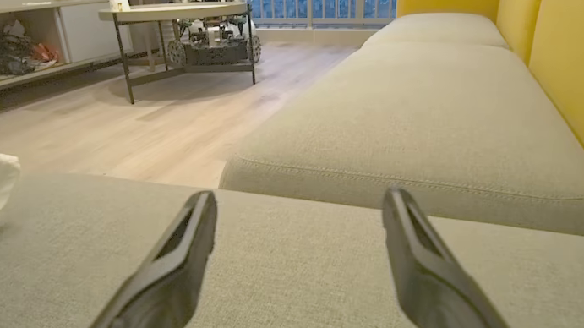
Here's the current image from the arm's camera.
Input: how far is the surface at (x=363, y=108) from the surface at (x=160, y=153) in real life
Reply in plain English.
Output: The direct distance between the surface at (x=160, y=153) and the surface at (x=363, y=108) works out to 0.97 meters.
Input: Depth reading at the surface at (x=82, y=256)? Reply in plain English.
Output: The camera is separated from the surface at (x=82, y=256) by 0.35 meters.
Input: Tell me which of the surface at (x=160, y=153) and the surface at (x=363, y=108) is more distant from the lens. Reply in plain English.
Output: Seen from the camera, of the surface at (x=160, y=153) and the surface at (x=363, y=108) the further one is the surface at (x=160, y=153).
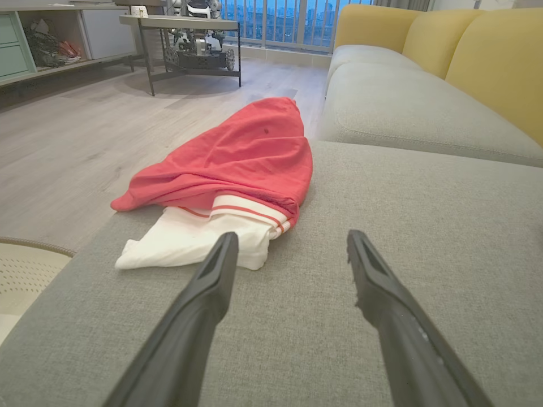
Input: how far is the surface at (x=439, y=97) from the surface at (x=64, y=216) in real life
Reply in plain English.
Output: The direct distance between the surface at (x=64, y=216) and the surface at (x=439, y=97) works out to 1.28 meters.
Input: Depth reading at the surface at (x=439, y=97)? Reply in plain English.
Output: The camera is separated from the surface at (x=439, y=97) by 0.88 meters.
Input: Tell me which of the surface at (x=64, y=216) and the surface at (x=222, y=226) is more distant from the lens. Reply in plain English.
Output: Seen from the camera, of the surface at (x=64, y=216) and the surface at (x=222, y=226) the further one is the surface at (x=64, y=216).
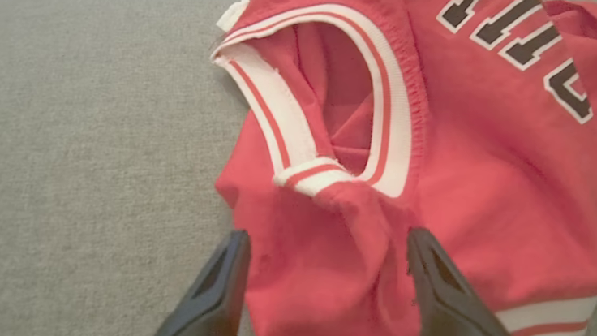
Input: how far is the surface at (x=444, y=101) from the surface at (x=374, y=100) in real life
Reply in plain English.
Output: The direct distance between the surface at (x=374, y=100) and the surface at (x=444, y=101) works out to 0.03 meters.
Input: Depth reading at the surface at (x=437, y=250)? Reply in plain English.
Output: The camera is separated from the surface at (x=437, y=250) by 0.09 meters.
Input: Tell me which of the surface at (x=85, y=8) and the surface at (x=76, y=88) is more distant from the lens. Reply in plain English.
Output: Seen from the camera, of the surface at (x=85, y=8) and the surface at (x=76, y=88) the further one is the surface at (x=85, y=8).
